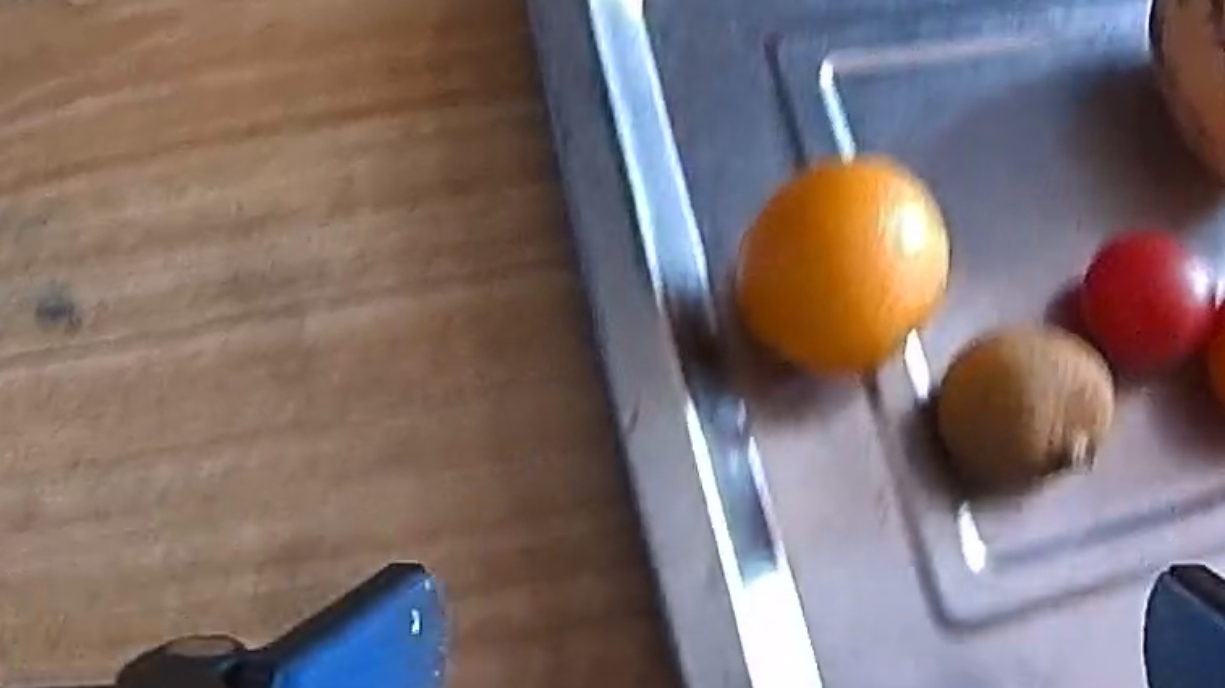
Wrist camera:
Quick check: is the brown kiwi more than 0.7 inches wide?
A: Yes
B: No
A: Yes

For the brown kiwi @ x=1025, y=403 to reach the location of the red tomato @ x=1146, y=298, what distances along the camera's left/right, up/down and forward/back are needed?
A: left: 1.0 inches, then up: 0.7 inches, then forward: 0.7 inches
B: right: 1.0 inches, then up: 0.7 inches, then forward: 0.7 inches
B: right: 1.0 inches, then up: 0.7 inches, then forward: 0.7 inches

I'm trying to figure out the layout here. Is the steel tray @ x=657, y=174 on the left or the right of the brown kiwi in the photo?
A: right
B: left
B: left

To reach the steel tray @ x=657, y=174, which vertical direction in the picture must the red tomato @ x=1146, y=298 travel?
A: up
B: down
A: up

